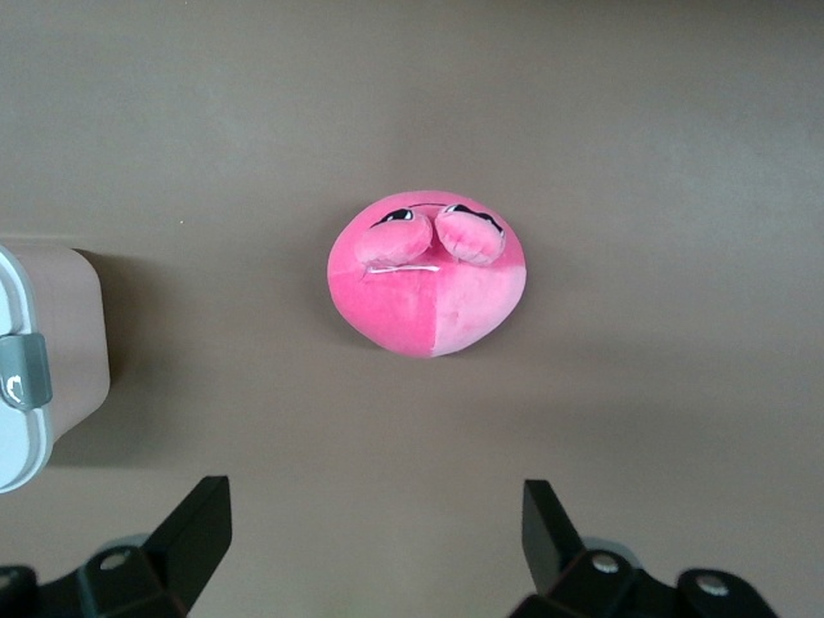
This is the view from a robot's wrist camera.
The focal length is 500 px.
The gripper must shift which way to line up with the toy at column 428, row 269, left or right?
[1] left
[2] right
[2]
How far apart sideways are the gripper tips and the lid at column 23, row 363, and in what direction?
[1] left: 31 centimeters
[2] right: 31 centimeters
[1]
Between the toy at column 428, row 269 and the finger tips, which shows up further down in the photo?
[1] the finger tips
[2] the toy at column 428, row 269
[1]
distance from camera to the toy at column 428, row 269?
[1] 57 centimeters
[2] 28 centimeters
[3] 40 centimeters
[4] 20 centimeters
[3]
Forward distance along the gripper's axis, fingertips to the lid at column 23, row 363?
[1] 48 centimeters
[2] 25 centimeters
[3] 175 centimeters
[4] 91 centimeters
[2]
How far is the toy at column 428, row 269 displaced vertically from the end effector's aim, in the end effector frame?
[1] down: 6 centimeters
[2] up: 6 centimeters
[2]
